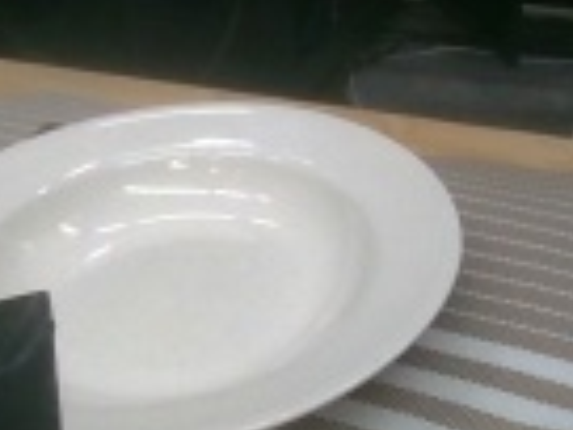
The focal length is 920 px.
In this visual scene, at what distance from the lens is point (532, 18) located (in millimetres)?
2199

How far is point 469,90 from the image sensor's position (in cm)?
192.1

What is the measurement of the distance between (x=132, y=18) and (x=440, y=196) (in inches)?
52.36

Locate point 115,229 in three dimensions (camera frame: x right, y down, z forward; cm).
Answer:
(-7.0, 0.7, 38.4)

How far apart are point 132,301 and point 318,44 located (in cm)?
159.8

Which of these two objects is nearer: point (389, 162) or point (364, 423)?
point (364, 423)

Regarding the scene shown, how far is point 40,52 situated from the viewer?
66.49 inches

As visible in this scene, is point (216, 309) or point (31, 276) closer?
point (216, 309)

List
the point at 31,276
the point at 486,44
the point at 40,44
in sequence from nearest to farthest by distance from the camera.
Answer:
the point at 31,276 → the point at 40,44 → the point at 486,44

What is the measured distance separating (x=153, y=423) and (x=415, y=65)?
6.086 feet

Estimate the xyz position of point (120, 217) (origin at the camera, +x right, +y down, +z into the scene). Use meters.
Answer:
(-0.069, 0.002, 0.388)

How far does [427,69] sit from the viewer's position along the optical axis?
2.026 m

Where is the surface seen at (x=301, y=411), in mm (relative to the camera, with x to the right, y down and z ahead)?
(4, 54, 249)

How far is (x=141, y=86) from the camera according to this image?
58.1 cm

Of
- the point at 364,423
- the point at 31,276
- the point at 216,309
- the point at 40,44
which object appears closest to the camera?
the point at 364,423

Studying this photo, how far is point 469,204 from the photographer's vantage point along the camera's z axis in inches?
15.61

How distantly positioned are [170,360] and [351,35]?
177.8 centimetres

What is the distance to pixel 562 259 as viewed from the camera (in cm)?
35.7

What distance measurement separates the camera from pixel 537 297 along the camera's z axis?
33.8cm

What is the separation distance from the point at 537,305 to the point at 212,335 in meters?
0.119

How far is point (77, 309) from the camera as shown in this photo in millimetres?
344

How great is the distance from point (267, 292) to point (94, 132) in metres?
0.119

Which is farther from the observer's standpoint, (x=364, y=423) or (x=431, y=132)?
(x=431, y=132)
